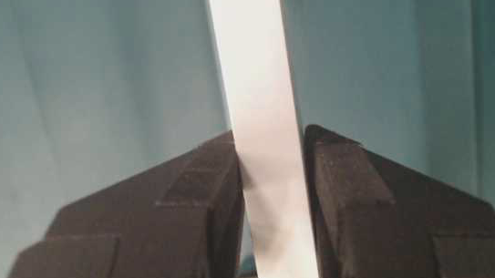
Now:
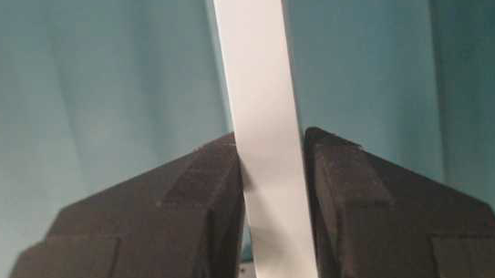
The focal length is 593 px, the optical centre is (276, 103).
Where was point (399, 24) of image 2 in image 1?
[430, 10]
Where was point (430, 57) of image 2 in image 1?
[465, 51]
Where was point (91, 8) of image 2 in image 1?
out of view
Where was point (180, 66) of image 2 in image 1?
[171, 57]
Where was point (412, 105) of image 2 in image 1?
[441, 105]
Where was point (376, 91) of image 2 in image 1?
[400, 89]
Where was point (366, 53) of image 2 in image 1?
[389, 44]
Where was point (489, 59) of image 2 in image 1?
out of view
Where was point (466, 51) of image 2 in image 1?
out of view
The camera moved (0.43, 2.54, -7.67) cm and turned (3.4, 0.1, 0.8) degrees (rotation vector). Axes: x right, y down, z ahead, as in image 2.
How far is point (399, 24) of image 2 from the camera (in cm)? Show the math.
In image 1: (430, 10)
Lens distortion: small
With the camera's turn undone = (430, 10) rotated by (-3.4, -0.1, -0.8) degrees = (427, 44)
Parallax in x = 427 - 399 = 28 px
Pixels from centre = 427 - 276 = 151 px
Depth = (focal length * move right - pixels from centre * move ahead) / parallax = (593 * 0.43 - 151 * (-7.67)) / 28 = (254.99 - (-1158.17)) / 28 = 1413.16 / 28 = 50.5 cm
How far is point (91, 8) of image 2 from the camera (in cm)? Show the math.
In image 1: out of view, so can't triangulate
Depth by eye ~ 51.7 cm
